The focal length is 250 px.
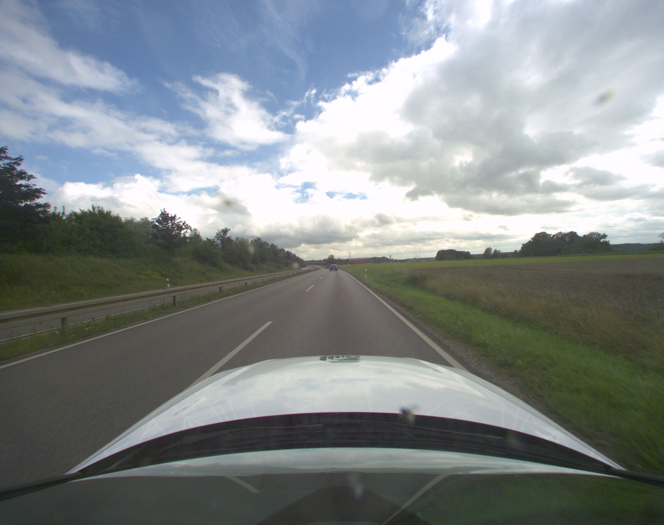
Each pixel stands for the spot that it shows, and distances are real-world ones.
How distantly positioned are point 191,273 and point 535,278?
131ft

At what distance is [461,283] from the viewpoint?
11149 millimetres

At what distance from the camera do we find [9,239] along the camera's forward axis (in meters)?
17.7

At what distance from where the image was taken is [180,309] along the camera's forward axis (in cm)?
928

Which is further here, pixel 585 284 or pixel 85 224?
pixel 85 224

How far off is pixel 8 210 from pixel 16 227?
2650 mm

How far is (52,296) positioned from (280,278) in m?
17.0

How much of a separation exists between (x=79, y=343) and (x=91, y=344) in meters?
0.31

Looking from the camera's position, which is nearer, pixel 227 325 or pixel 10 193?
pixel 227 325

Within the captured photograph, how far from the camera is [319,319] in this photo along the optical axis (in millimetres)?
6783

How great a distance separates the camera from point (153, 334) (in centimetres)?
570

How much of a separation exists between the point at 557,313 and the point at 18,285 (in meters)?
29.5

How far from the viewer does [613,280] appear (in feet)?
35.9

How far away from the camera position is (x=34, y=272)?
18.7 metres

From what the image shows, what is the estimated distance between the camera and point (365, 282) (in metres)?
19.5

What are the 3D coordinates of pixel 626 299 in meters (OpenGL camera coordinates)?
(7.78, -1.02, -6.68)

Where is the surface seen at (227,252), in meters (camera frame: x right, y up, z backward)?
(-24.20, 1.80, -55.29)

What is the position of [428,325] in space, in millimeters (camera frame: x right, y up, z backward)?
(2210, -1528, -5975)

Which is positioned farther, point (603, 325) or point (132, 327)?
point (132, 327)

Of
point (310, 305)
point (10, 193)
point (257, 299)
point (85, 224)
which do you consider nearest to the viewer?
point (310, 305)

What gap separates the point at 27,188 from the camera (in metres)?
17.0

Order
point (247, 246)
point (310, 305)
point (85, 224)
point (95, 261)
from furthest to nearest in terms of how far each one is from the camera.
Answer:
point (247, 246) → point (85, 224) → point (95, 261) → point (310, 305)

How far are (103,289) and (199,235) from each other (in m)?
26.8
